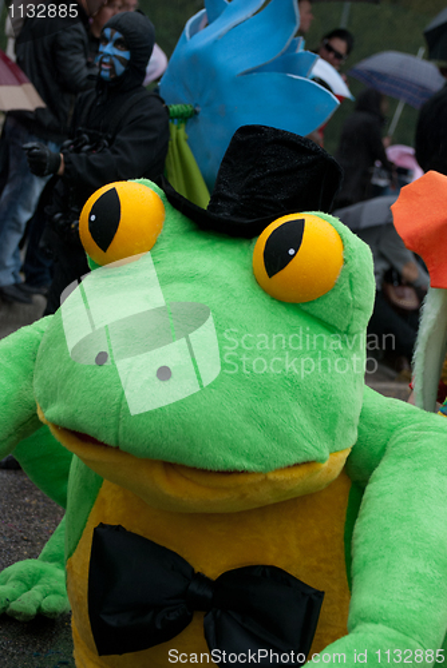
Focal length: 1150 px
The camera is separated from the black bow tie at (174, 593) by 1.60 metres.
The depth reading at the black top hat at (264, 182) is 1.68 metres.
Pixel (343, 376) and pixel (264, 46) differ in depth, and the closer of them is pixel (343, 376).
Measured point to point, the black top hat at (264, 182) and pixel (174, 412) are 0.41 metres apart.
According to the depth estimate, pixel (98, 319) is 1.55 metres from the camera.
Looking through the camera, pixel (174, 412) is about 1.46 metres away.
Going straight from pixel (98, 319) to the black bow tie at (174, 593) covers 0.40 metres.
